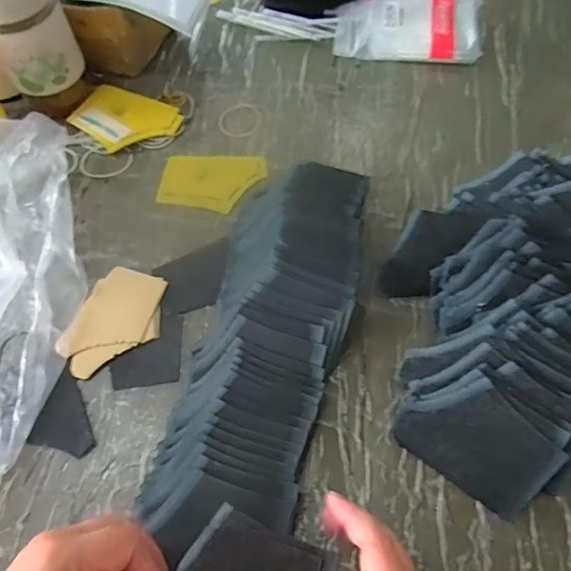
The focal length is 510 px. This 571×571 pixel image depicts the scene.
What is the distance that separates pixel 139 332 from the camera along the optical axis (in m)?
0.434

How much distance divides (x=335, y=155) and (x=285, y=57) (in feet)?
0.545

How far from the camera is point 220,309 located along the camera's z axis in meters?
0.431

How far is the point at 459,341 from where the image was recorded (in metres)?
0.390

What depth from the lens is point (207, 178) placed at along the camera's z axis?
521 millimetres

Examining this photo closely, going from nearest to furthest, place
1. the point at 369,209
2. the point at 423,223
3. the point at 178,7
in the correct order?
the point at 423,223
the point at 369,209
the point at 178,7

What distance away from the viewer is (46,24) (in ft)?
1.603

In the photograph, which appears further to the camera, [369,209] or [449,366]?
[369,209]

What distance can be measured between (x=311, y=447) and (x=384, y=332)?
11.6 cm

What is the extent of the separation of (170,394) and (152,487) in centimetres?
7.2

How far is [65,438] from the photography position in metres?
0.393

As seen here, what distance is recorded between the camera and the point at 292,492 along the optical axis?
35.8 centimetres

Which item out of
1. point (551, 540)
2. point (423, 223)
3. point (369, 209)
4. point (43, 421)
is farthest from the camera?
point (369, 209)

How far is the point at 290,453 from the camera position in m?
0.373

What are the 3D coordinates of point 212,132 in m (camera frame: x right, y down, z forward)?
(-0.079, -0.167, 0.556)

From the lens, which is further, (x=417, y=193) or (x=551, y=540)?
(x=417, y=193)

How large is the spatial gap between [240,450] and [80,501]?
12.3 centimetres

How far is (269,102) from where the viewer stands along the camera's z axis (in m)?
0.577

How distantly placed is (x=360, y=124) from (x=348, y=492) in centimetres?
37.6

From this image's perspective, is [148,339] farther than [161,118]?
No

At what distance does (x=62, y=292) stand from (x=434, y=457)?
0.333 m

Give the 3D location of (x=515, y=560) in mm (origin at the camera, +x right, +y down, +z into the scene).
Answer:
(156, 187, 345)

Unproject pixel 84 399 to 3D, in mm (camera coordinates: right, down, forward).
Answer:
(-162, 92, 411)
